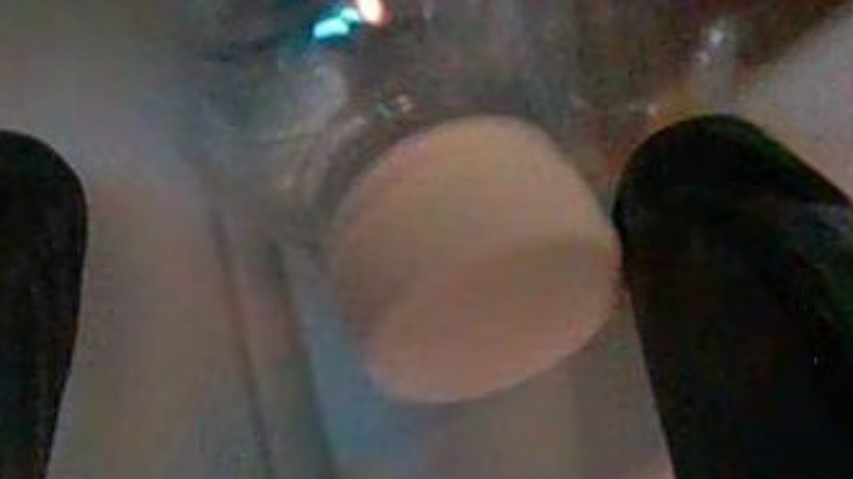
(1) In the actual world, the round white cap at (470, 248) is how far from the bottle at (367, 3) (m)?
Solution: 0.033 metres
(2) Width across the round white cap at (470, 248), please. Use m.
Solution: 0.026 metres
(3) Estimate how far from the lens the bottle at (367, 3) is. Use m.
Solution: 0.113 metres
